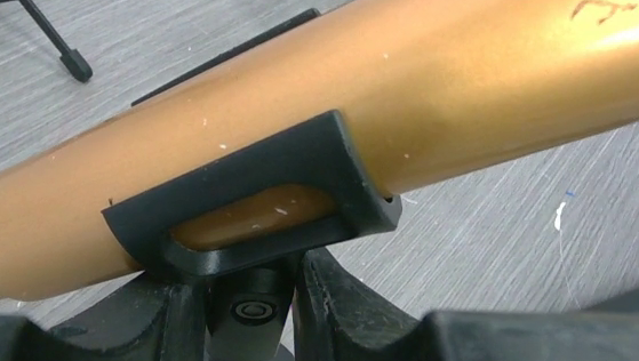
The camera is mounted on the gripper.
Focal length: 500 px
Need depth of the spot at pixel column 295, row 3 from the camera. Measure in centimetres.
43.0
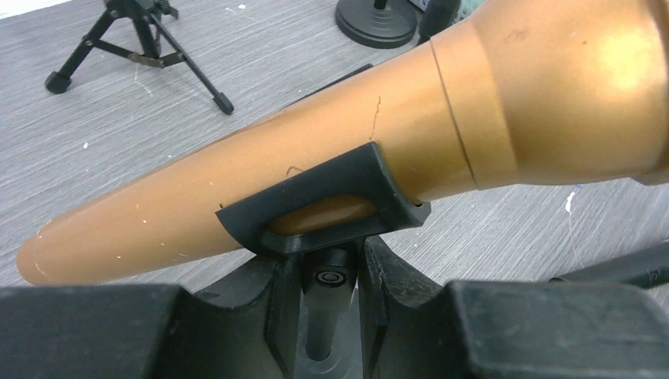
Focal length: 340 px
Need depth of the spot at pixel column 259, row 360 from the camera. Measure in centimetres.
6.4
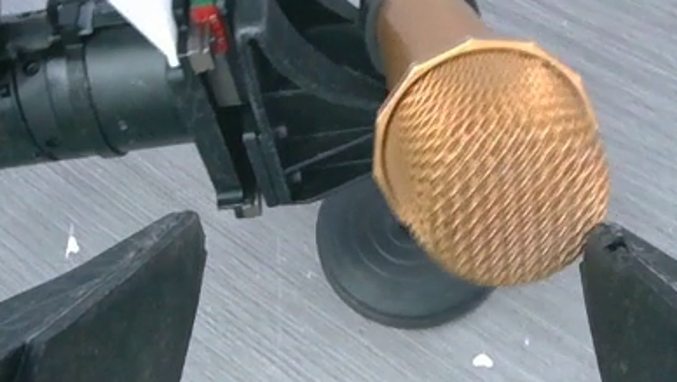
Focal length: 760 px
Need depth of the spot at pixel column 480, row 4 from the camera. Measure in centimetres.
49.5
